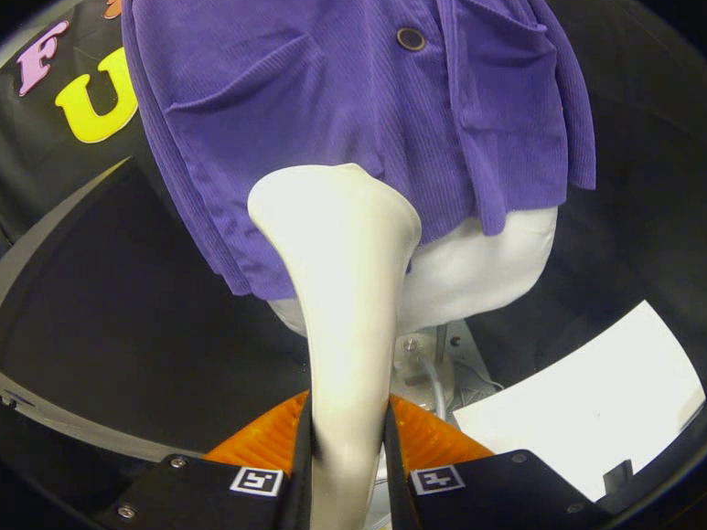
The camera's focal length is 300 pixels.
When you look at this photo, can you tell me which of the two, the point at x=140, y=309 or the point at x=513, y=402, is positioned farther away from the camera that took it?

point at x=513, y=402

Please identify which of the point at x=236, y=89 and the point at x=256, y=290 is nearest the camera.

point at x=236, y=89

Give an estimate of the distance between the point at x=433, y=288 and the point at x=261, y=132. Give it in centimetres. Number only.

23

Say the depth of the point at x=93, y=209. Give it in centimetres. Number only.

19

